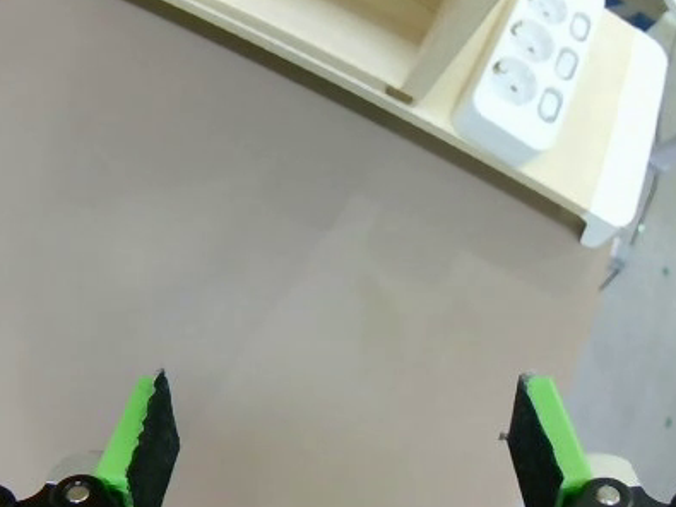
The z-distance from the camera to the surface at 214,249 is 45.7 cm.
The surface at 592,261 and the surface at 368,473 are 26.5 cm apart.
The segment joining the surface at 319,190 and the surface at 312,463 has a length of 20.8 cm.
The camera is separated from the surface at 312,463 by 44.4 cm.
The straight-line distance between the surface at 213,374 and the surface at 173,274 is 7.9 cm.
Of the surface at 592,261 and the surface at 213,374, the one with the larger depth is the surface at 592,261.
